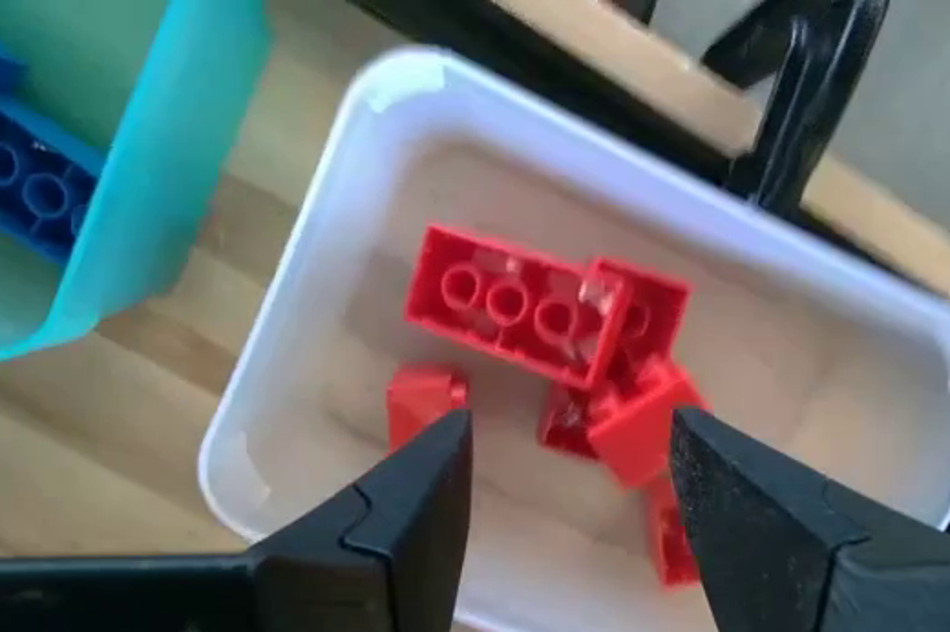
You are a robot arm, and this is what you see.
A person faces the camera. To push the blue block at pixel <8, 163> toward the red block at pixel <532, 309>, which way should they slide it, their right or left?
left
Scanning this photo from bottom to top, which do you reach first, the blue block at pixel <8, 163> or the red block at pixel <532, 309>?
the red block
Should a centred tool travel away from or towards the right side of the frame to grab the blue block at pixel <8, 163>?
away from
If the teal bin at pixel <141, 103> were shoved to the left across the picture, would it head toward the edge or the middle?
the edge
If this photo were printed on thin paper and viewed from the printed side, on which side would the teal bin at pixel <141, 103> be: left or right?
left
